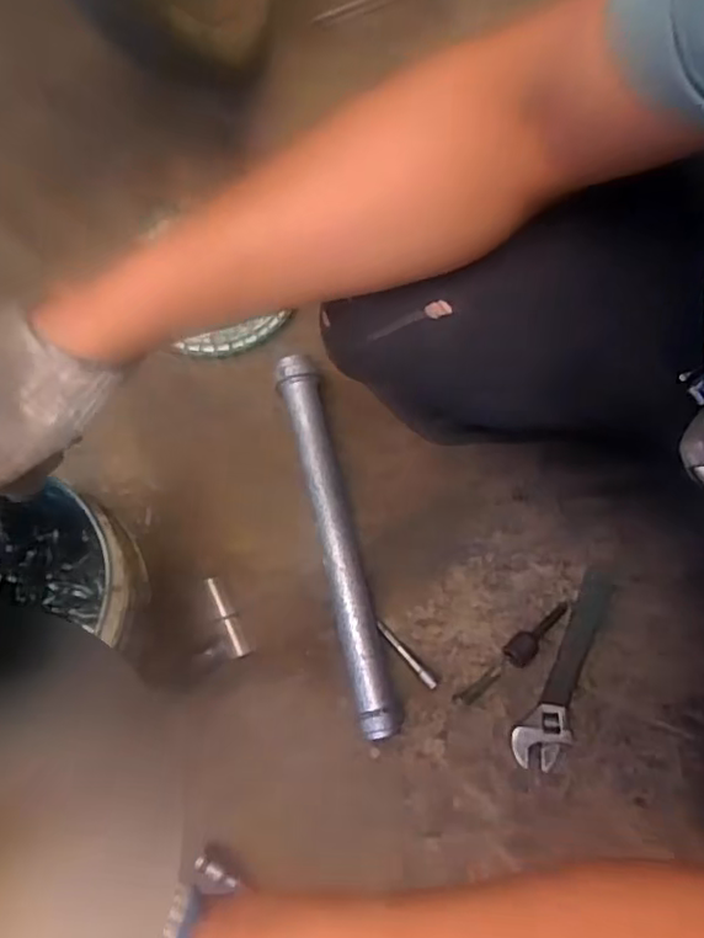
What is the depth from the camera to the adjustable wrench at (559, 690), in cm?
66.2
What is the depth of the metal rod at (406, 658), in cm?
65.8
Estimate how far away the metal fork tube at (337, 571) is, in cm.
67.9
